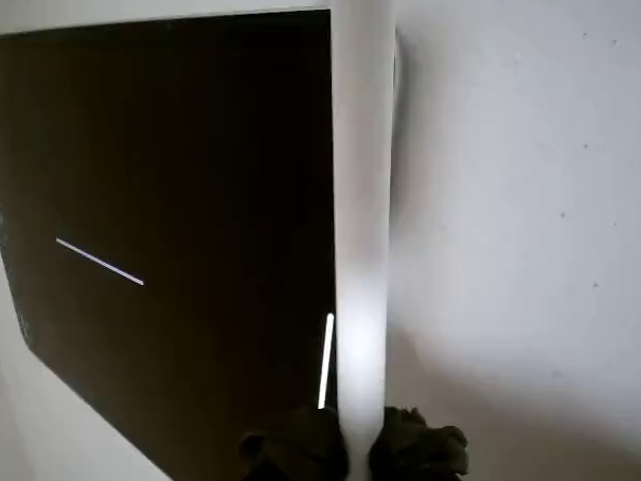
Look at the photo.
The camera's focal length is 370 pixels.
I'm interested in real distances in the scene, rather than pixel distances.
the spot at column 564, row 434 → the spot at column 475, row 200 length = 6.4 cm
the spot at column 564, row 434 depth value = 9.5 cm
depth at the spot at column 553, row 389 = 9.4 cm
